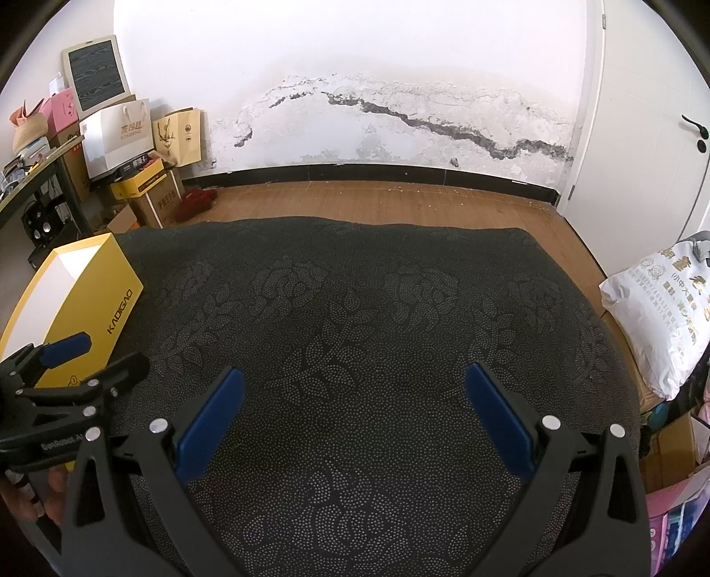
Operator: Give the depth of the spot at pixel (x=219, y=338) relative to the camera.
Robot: 27.4 cm
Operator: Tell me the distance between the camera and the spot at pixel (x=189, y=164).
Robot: 141.5 cm
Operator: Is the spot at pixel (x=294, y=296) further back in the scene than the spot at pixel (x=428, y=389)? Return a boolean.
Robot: True
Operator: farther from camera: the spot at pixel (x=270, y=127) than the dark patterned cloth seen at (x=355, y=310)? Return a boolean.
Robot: True
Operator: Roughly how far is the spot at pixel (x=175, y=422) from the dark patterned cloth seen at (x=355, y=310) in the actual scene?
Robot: 24.1 cm
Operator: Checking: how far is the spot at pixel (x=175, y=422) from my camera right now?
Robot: 6.6 cm
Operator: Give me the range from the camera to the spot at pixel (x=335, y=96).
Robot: 114.7 cm
